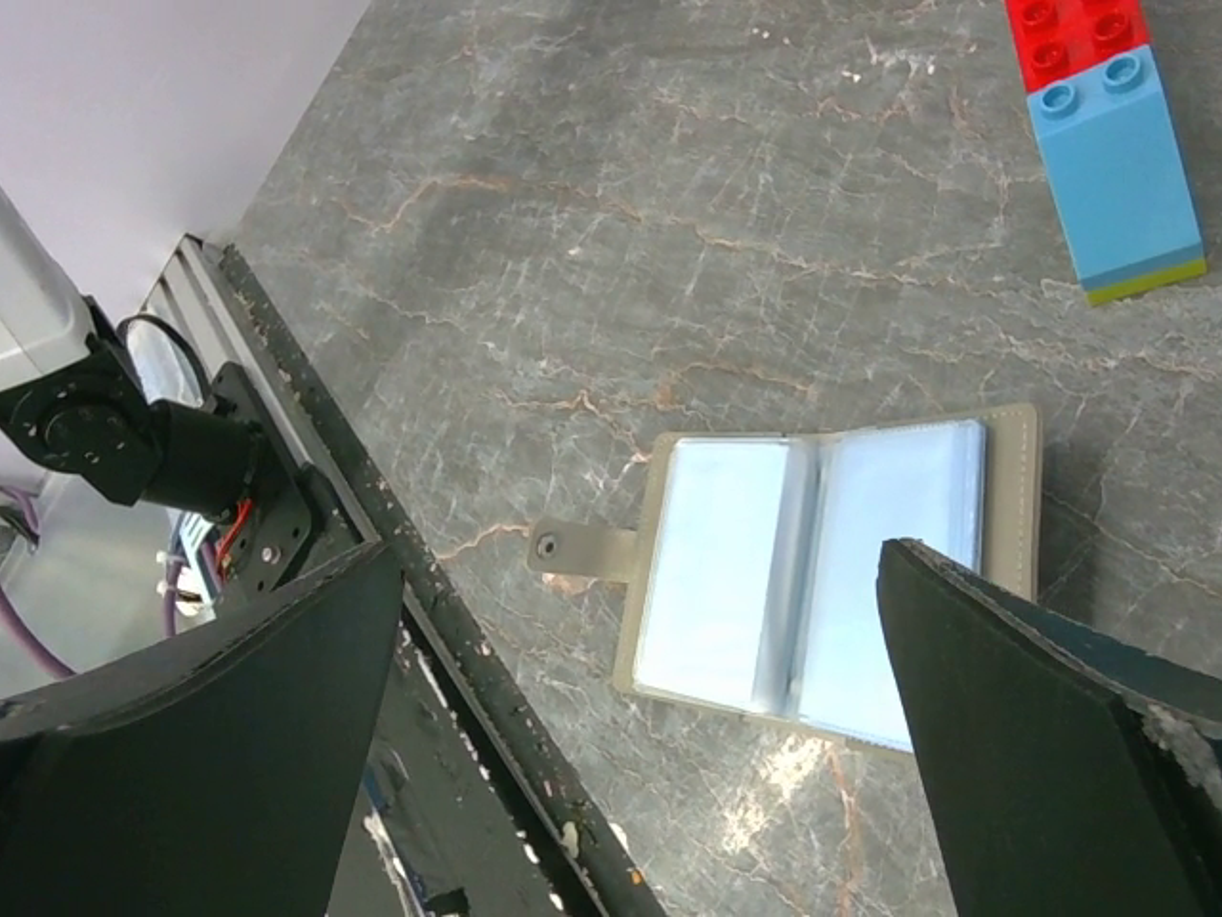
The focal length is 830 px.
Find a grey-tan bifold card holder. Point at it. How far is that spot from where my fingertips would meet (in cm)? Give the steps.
Where the fingertips would meet: pixel (638, 556), depth ≈ 14.9 cm
Grey-tan bifold card holder: pixel (747, 562), depth ≈ 29.1 cm
Forward = object depth - fingertip depth = 29.1 - 14.9 = 14.2 cm
Right of the fingertips ≈ 3.7 cm
Down from the fingertips ≈ 1.8 cm
Distance = √(forward² + right² + down²) = √(14.2² + 3.7² + 1.8²) = 14.8 cm
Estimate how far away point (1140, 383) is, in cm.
24.2
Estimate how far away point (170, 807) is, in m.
0.08
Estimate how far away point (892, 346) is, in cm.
29.3
